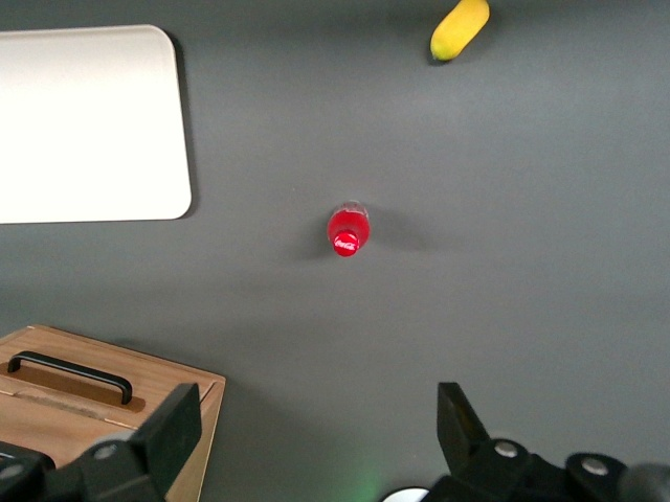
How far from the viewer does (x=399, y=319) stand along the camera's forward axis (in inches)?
24.84

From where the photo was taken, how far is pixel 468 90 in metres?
0.555

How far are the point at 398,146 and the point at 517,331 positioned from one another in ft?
1.117

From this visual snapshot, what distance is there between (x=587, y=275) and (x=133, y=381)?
69.9 cm

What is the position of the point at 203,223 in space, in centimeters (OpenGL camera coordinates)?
(-20.6, 4.3, -60.9)

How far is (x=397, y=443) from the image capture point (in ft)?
2.232

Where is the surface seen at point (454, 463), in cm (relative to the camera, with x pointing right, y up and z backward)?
(3.3, -6.0, -11.3)

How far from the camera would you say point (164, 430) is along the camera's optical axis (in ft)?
0.376

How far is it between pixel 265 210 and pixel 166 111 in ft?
0.649

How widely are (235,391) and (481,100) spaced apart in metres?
0.589

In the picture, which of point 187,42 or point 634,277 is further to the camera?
point 634,277

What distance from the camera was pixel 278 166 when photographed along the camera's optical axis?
0.587 m

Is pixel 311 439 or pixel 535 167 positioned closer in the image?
pixel 535 167

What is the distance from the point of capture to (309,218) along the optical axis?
0.601 meters

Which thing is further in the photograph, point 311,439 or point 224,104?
point 311,439

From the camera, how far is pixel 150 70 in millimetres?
563

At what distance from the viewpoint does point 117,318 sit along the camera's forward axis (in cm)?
64.9
